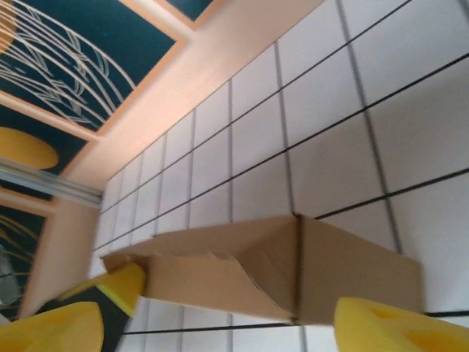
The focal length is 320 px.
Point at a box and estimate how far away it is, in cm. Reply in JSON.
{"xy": [286, 268], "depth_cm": 15.0}
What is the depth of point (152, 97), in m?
0.601
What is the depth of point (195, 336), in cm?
41.8
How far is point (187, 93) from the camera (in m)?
0.587
